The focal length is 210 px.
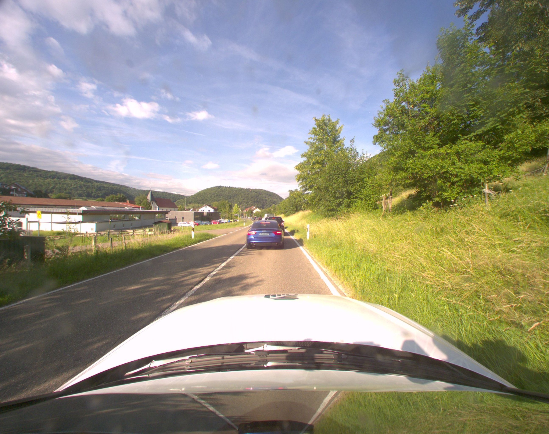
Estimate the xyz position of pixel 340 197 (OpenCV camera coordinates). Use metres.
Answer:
(6.44, -1.83, 21.19)

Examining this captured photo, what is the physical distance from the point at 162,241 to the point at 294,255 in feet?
22.7

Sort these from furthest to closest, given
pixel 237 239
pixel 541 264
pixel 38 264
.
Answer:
pixel 237 239, pixel 38 264, pixel 541 264

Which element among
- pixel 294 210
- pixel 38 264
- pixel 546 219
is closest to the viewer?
pixel 546 219

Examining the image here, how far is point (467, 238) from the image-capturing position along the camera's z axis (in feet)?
14.3

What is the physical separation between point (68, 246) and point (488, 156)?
14472 millimetres

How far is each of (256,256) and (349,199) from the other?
46.2ft

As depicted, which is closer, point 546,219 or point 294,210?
point 546,219

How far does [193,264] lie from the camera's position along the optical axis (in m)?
6.68

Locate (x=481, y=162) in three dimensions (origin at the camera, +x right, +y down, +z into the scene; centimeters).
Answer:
(723, -188, 730)

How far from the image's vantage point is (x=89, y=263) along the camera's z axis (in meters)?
5.99

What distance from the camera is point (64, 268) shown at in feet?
17.3

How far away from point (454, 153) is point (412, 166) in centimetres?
219

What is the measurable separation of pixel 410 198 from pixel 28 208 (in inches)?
558

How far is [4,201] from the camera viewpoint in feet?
16.8

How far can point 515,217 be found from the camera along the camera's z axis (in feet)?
17.8

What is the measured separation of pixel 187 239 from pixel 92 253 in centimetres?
536

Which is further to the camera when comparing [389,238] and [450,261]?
[389,238]

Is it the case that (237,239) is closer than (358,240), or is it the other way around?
(358,240)

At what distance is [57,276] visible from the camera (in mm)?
5059

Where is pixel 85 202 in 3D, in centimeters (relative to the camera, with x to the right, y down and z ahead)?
(-6505, -446, 6946)

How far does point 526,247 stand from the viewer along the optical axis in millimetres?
3943

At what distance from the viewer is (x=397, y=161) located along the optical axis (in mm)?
8833
